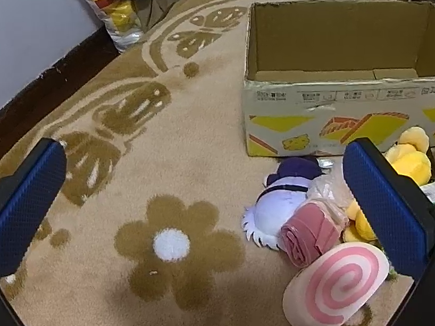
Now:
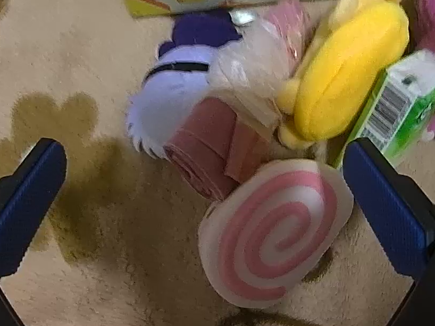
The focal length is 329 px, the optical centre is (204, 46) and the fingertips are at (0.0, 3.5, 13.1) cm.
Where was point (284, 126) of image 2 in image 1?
[348, 228]
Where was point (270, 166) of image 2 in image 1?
[340, 244]
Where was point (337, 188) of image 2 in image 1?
[380, 259]
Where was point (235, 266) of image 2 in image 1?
[316, 299]
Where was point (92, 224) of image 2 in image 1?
[208, 284]
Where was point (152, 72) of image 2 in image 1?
[268, 190]
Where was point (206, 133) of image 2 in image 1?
[308, 221]
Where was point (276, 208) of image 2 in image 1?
[342, 267]
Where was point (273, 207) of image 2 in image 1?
[341, 266]
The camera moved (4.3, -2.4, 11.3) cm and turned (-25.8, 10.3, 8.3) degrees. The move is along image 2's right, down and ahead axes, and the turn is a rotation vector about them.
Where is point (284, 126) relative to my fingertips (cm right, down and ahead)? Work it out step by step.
In image 1: (348, 228)
Lens distortion: too large to triangulate
Depth by eye ≈ 17.6 cm
Right of the camera ≈ 4.4 cm
Down from the camera ≈ 4.5 cm
Offset = (right, down, depth) - fingertips = (4.4, 4.5, 17.6) - (0.0, 3.5, 13.1) = (4.4, 1.0, 4.5) cm
If I closed now, would that point be between the fingertips? no
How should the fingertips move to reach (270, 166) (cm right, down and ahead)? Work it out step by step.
In image 1: (340, 244)
Lens distortion: too large to triangulate
Depth by eye ≈ 13.9 cm
Right of the camera ≈ 2.9 cm
Down from the camera ≈ 5.4 cm
Offset = (right, down, depth) - fingertips = (2.9, 5.4, 13.9) - (0.0, 3.5, 13.1) = (2.9, 1.9, 0.8) cm
If I closed now, would that point be between the fingertips? no
